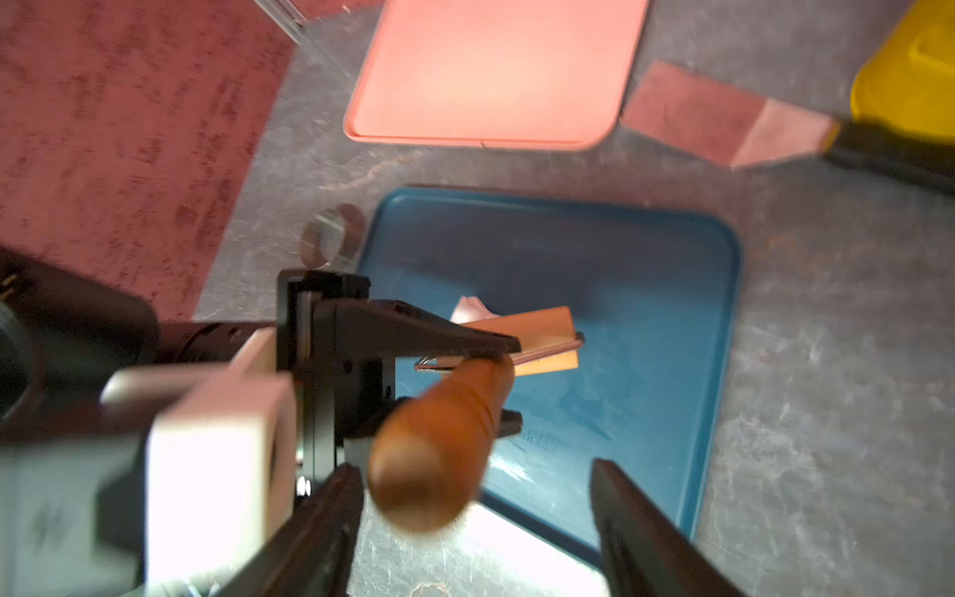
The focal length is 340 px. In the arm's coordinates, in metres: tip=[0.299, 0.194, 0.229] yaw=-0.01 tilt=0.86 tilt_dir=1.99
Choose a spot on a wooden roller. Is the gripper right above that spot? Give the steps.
Wooden roller: pixel (439, 448)
Going straight down, the gripper lands at: (473, 483)
Error right in the image ≈ -0.001 m
Error up in the image ≈ 0.010 m
Image right, in the arm's axes = (cos(yaw), sin(yaw)) = (cos(-0.01), sin(-0.01)) = (1.000, -0.010)
Image up, in the arm's axes = (-sin(yaw), cos(yaw)) = (0.010, 1.000)
Move = error right × image right + error up × image up = -0.001 × (1.000, -0.010) + 0.010 × (0.010, 1.000) = (-0.001, 0.010) m
Goal = tip + move = (0.299, 0.194) + (-0.001, 0.010) = (0.298, 0.204) m
Distance to move = √((-0.001)² + 0.010²) = 0.010 m
Lined up (within 0.02 m)? 0.010 < 0.02, so yes
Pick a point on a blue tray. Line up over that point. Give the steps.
Blue tray: pixel (645, 283)
Going straight down, the gripper lands at: (473, 483)
Error right in the image ≈ 0.059 m
Error up in the image ≈ 0.111 m
Image right, in the arm's axes = (cos(yaw), sin(yaw)) = (cos(-0.01), sin(-0.01)) = (1.000, -0.010)
Image up, in the arm's axes = (-sin(yaw), cos(yaw)) = (0.010, 1.000)
Move = error right × image right + error up × image up = 0.059 × (1.000, -0.010) + 0.111 × (0.010, 1.000) = (0.060, 0.110) m
Goal = tip + move = (0.299, 0.194) + (0.060, 0.110) = (0.359, 0.304) m
Distance to move = √(0.060² + 0.110²) = 0.125 m
Lined up before moving (within 0.02 m)? 0.125 ≥ 0.02, so no
